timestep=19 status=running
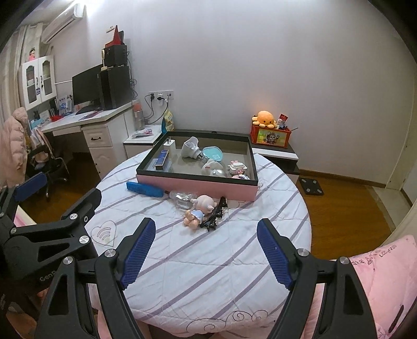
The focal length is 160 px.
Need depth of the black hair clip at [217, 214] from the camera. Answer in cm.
The black hair clip at [217, 214] lies at roughly 31.7cm from the camera.
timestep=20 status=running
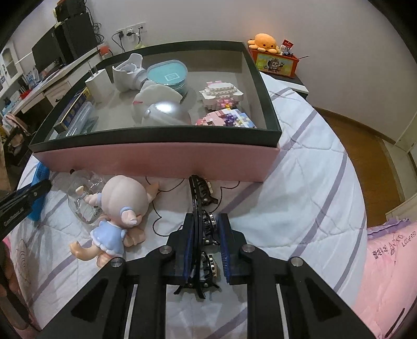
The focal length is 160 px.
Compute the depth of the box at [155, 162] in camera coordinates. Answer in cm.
In camera coordinates, the box at [155, 162] has a depth of 12.0cm.
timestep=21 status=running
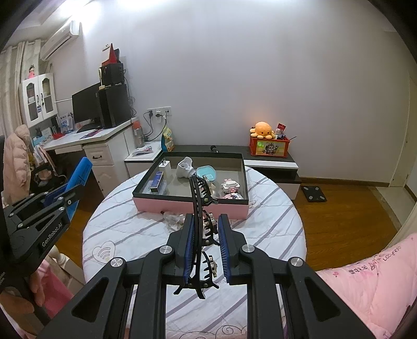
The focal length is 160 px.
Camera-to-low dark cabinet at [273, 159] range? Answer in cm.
Looking through the camera, the low dark cabinet at [273, 159] is about 128.2cm away.
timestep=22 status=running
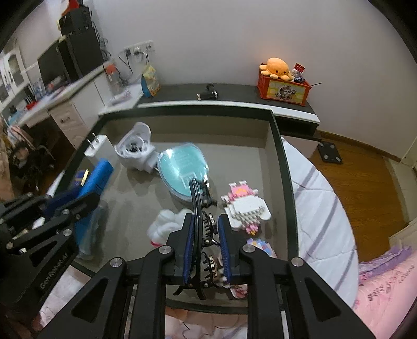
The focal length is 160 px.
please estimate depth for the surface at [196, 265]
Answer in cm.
The z-distance from the camera to the surface at [196, 265] is 9.5cm.
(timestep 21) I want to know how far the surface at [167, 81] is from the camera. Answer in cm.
The image puts the surface at [167, 81] at a depth of 127.9cm.
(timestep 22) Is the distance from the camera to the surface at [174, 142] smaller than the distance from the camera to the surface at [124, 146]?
No
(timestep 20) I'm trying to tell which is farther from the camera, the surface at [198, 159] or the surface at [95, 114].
Out of the surface at [198, 159] and the surface at [95, 114], the one further from the camera is the surface at [95, 114].
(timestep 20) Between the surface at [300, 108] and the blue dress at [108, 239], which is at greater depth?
Comparing the surface at [300, 108] with the blue dress at [108, 239], the object at greater depth is the surface at [300, 108].
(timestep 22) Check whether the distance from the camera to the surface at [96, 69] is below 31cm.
No
